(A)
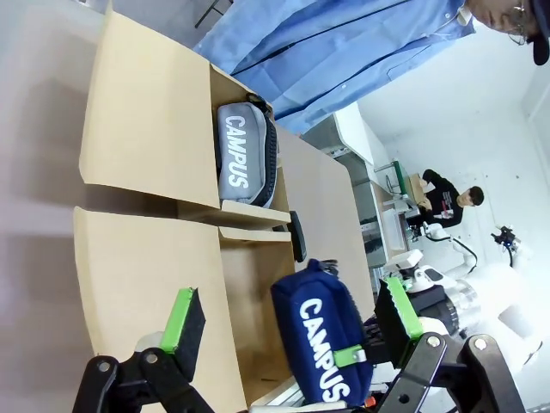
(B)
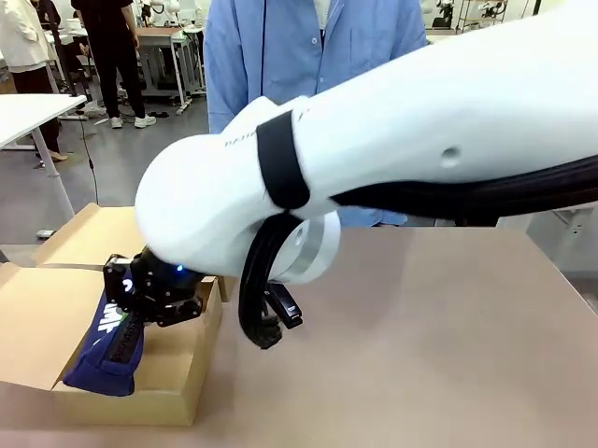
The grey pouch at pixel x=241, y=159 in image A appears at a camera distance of 451 mm.
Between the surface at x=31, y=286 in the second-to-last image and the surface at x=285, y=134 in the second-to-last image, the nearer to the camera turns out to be the surface at x=31, y=286 in the second-to-last image.
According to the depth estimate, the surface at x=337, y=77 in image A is 707 mm from the camera.
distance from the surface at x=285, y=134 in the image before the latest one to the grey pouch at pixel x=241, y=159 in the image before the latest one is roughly 398 mm
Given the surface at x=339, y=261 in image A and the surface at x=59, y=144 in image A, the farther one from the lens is the surface at x=339, y=261 in image A.
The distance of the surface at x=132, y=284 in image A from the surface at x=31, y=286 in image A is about 128 mm.
